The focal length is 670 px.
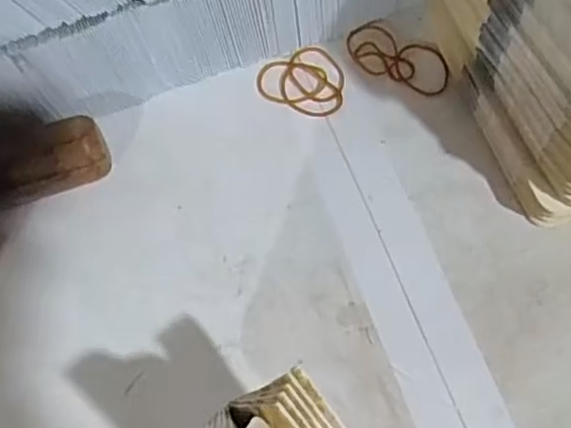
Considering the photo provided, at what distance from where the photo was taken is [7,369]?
1.187 feet

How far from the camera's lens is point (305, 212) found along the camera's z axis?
38.3 centimetres

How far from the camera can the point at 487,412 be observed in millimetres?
336

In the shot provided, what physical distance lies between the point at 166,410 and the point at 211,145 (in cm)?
15.2

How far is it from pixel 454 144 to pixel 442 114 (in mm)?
22

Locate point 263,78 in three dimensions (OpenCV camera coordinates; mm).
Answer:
(-13, -84, 421)

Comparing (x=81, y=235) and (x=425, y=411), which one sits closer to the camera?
(x=425, y=411)

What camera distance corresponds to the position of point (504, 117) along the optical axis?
1.205 ft

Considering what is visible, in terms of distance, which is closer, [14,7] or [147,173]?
[14,7]

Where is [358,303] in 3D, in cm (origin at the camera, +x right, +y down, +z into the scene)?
(4.0, 4.9, 36.3)

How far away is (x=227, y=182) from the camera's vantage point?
39.6cm

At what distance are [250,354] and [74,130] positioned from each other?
0.151m

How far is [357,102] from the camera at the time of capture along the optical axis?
407 mm

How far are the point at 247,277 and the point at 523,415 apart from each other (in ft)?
0.535

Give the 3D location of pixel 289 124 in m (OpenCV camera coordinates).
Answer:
(0.003, -0.054, 0.406)

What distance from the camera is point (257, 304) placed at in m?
0.369

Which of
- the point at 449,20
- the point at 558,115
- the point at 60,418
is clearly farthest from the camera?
the point at 449,20

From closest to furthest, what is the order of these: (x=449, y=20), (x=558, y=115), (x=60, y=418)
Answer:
1. (x=558, y=115)
2. (x=60, y=418)
3. (x=449, y=20)

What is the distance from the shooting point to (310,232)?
14.92 inches

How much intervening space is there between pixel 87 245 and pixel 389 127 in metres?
0.185

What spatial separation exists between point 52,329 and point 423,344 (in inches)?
7.71

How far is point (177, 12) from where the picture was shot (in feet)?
1.205

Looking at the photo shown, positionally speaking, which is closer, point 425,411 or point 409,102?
point 425,411
